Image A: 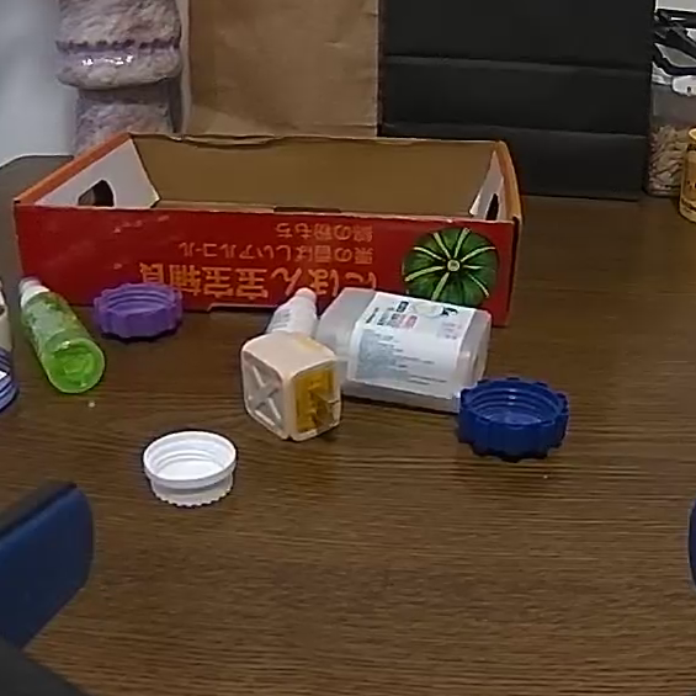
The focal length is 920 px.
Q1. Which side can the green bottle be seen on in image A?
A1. left

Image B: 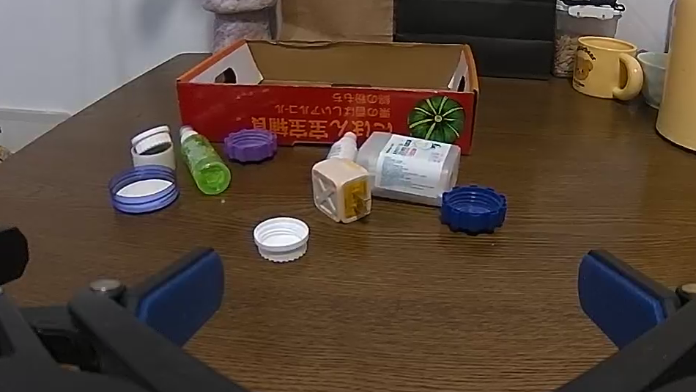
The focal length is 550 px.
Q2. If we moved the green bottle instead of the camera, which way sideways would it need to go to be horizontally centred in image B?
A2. right

